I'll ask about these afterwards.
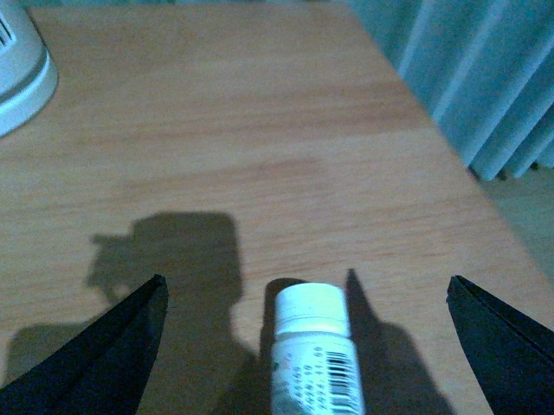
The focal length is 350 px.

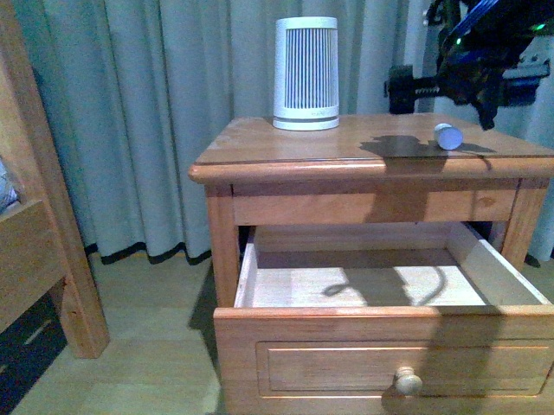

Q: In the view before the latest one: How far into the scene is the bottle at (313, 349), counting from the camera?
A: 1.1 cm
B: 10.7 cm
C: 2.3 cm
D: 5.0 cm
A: B: 10.7 cm
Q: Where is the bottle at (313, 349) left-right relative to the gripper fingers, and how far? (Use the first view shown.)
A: Right by 0.4 cm
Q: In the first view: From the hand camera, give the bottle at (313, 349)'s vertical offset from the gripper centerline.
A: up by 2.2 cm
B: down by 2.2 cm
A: B: down by 2.2 cm
